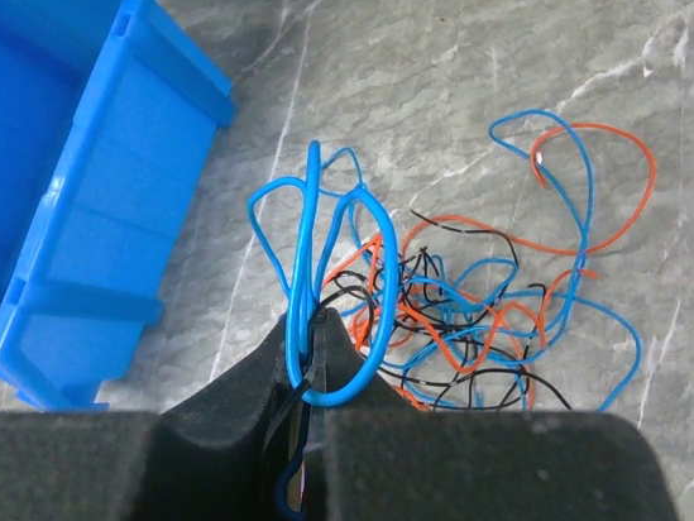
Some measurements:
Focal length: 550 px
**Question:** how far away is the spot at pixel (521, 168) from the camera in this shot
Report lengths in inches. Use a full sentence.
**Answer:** From where the picture was taken, the spot at pixel (521, 168) is about 12.0 inches away.

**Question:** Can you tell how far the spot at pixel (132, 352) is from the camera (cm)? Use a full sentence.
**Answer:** Along the camera's viewing axis, the spot at pixel (132, 352) is 34.9 centimeters out.

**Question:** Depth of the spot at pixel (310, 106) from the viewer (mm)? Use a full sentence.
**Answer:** From the viewpoint of this photo, the spot at pixel (310, 106) is 347 millimeters away.

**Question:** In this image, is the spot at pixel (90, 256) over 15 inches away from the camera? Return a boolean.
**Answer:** False

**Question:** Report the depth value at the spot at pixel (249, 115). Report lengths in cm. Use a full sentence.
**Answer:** Measured from the camera, the spot at pixel (249, 115) is 35.8 centimeters away.

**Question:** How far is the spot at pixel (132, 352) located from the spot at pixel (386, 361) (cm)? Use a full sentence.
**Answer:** The distance from the spot at pixel (132, 352) to the spot at pixel (386, 361) is 16.5 centimeters.

